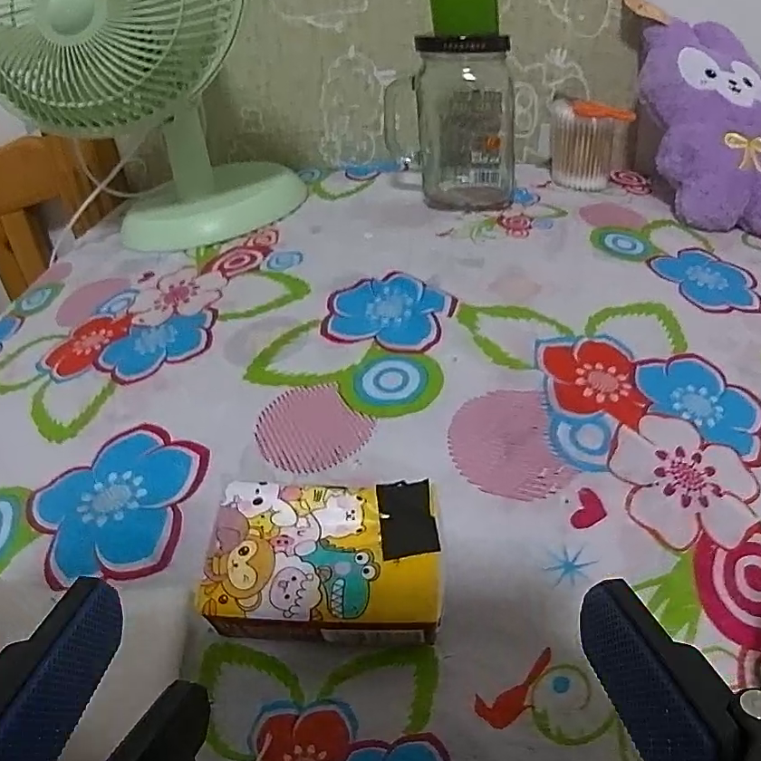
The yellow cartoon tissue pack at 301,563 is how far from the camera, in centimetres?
16.3 centimetres
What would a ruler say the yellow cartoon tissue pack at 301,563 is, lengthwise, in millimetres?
73 millimetres
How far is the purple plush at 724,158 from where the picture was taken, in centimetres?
32.7 centimetres
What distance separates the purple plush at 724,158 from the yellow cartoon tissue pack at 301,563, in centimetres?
42.9 centimetres
